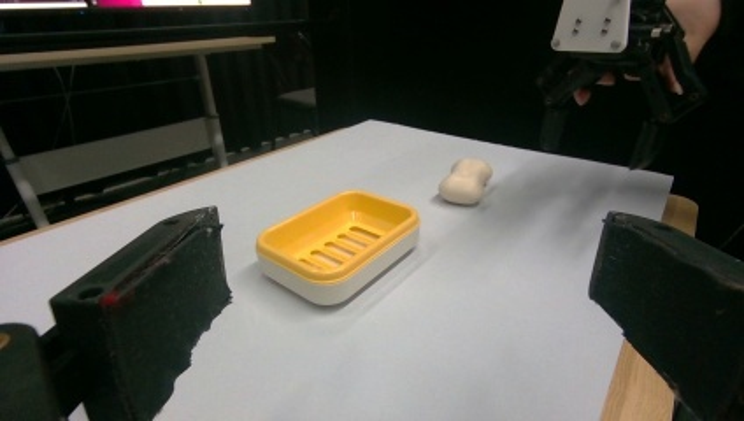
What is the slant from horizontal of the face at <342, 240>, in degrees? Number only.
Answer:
0
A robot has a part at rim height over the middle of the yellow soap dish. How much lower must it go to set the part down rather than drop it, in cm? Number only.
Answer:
2.6
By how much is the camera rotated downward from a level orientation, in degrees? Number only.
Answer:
27
